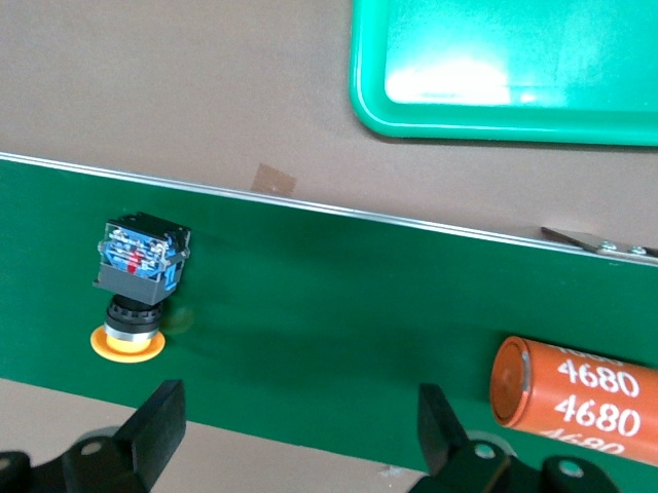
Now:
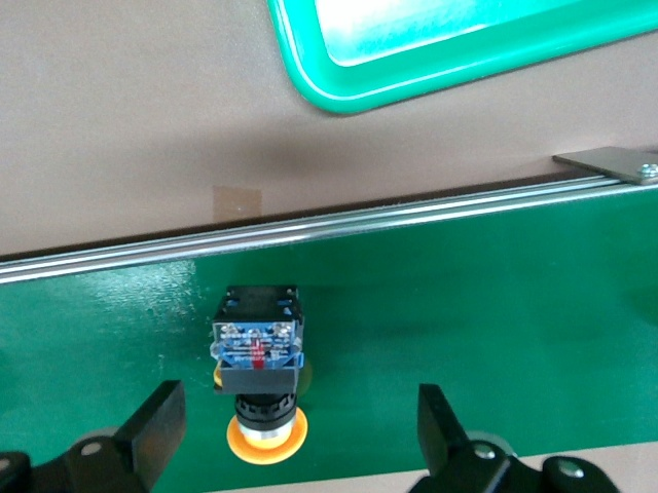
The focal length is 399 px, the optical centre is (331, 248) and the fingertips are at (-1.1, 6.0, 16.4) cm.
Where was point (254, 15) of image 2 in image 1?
[338, 45]
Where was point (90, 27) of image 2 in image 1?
[216, 16]
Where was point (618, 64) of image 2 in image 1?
[611, 168]
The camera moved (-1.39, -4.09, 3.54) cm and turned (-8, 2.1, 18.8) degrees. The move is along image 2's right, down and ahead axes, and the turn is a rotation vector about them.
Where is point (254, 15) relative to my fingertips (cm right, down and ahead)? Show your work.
Match in image 1: (338, 45)
Lens distortion: small
Without the rotation = (338, 45) rotated by (8, -2.1, -18.8) degrees = (242, -19)
Shift in y = -19 - 15 = -34 px
Pixels from centre = -19 - 248 = -267 px
Depth = (focal length * move down - pixels from centre * move ahead) / shift = (399 * (-4.09) - (-267) * 3.54) / (-34) = (-1631.91 - (-945.18)) / (-34) = -686.73 / (-34) = 20.2 cm
Right of the camera ~ -3.9 cm
Down from the camera ~ -12.0 cm
Offset = (right, down, depth) - fingertips = (-3.9, -12.0, 20.2) - (-1.1, 6.0, 16.4) = (-2.8, -18.0, 3.8) cm
Would the fingertips close on that exact spot? no
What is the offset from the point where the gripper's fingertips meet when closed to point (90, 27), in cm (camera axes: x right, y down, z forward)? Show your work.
Match in image 1: (216, 16)
Lens distortion: small
Without the rotation = (216, 16) rotated by (8, -2.1, -18.8) degrees = (103, -9)
Shift in y = -9 - 27 = -36 px
Pixels from centre = -9 - 248 = -257 px
Depth = (focal length * move down - pixels from centre * move ahead) / shift = (399 * (-4.09) - (-257) * 3.54) / (-36) = (-1631.91 - (-909.78)) / (-36) = -722.13 / (-36) = 20.1 cm
Right of the camera ~ -12.3 cm
Down from the camera ~ -11.3 cm
Offset = (right, down, depth) - fingertips = (-12.3, -11.3, 20.1) - (-1.1, 6.0, 16.4) = (-11.2, -17.3, 3.7) cm
Would the fingertips close on that exact spot? no
